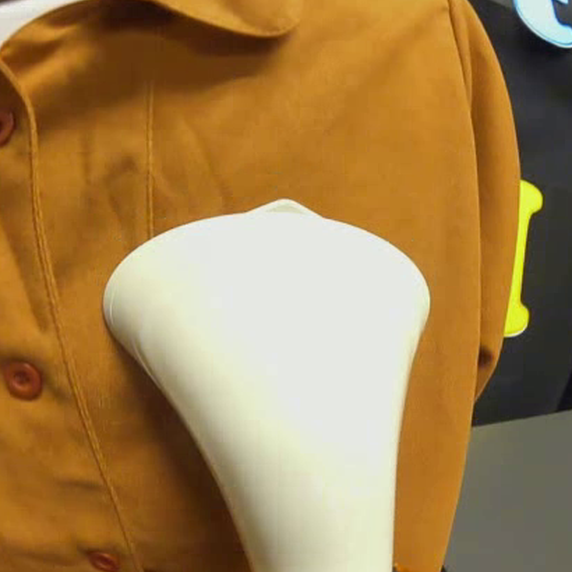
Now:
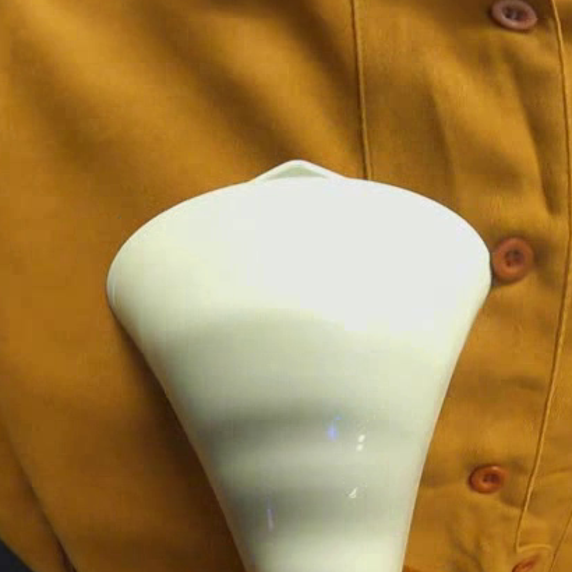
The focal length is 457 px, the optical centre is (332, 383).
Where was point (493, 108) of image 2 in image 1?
out of view
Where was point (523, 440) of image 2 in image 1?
[95, 530]
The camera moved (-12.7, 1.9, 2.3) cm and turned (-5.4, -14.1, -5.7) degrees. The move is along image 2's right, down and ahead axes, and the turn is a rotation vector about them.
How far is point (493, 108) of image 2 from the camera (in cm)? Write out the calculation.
In image 1: out of view, so can't triangulate
Depth ≈ 9.7 cm
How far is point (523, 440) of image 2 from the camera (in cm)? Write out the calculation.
In image 1: (95, 530)
Lens distortion: too large to triangulate
Depth ≈ 15.5 cm
